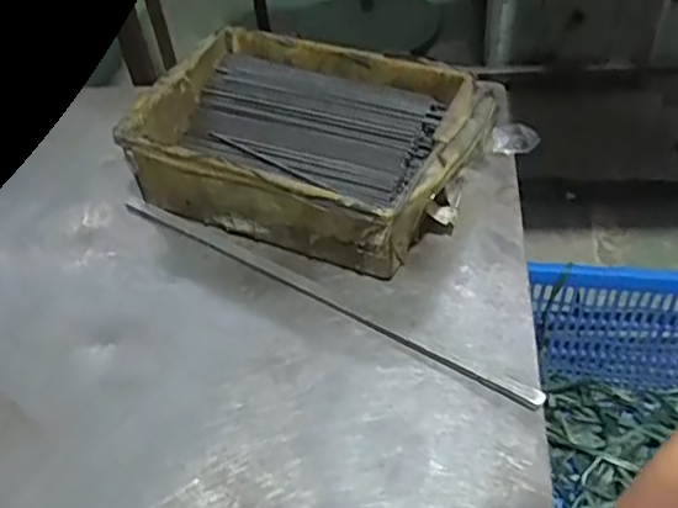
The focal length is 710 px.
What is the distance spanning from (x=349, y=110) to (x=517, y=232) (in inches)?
6.98

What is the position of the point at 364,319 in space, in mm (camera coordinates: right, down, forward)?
(18, 46, 493)

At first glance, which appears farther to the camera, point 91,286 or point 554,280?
point 554,280

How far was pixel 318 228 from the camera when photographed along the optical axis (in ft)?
1.678

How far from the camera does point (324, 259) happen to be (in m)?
0.533

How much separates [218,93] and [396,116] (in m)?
0.169

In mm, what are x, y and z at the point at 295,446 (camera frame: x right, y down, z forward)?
(-27, 119, 436)

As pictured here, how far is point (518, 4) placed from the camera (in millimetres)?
1669

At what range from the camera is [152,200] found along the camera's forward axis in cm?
58.4

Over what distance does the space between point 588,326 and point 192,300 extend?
81.0cm

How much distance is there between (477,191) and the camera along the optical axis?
1.923 feet

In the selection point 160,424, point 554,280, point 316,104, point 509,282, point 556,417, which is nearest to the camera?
point 160,424

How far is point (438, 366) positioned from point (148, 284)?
22.8 cm

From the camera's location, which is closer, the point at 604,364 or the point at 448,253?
the point at 448,253

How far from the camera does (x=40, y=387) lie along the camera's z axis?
473mm

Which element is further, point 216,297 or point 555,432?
point 555,432

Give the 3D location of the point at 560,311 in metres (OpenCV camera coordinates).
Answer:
(0.351, 0.091, 1.121)

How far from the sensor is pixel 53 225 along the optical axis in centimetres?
58.6

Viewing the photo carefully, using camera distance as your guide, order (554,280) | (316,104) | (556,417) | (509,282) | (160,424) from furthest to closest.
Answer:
1. (556,417)
2. (554,280)
3. (316,104)
4. (509,282)
5. (160,424)

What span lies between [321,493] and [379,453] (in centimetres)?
4.3

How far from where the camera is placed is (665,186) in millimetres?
1507

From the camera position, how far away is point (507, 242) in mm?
544

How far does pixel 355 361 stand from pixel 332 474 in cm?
8.0
